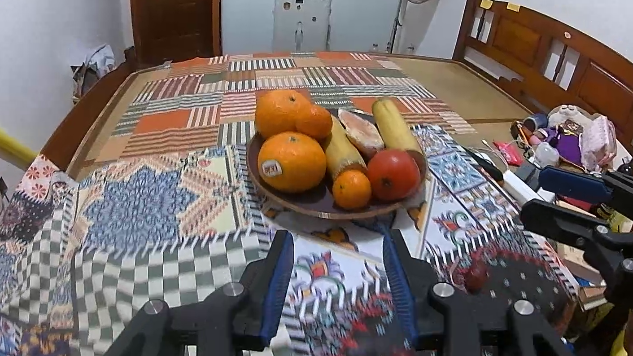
the brown plate observed depth - 0.247 m
the wooden headboard depth value - 0.997 m
est. distance the brown plate at (312, 203) to the wooden headboard at (544, 53) - 1.411 m
the red tomato width across - 0.045 m
depth of the red tomato - 0.233 m
